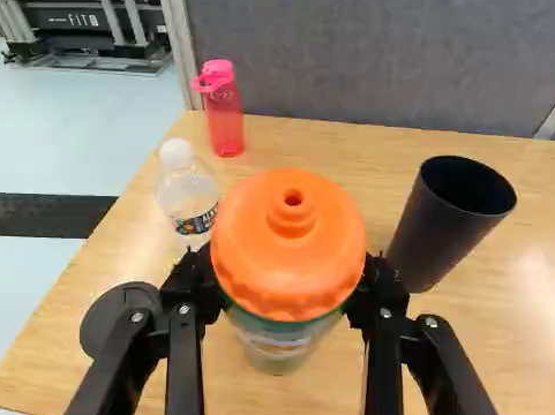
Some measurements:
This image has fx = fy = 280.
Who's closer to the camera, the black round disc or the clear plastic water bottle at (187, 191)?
the clear plastic water bottle
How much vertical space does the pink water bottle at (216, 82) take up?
about 16.6 centimetres
